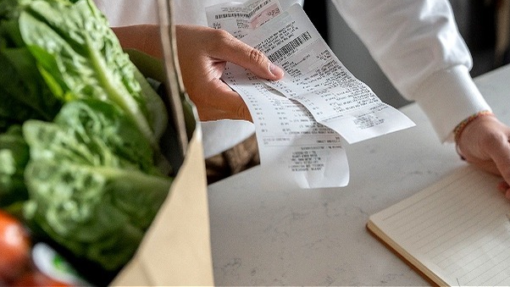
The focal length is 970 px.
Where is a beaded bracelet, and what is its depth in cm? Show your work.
Pixel: (467, 122)
Endpoints: (454, 134), (490, 111)
Apparent size = √((490 − 454)² + (134 − 111)²) = 43 px
True size ≈ 5.3 cm
Depth = focal length × true size ÷ apparent size = 970 × 5.3 ÷ 43 = 119.6 cm
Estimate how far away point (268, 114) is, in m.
0.936
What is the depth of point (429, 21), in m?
1.281
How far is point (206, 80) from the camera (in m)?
0.998
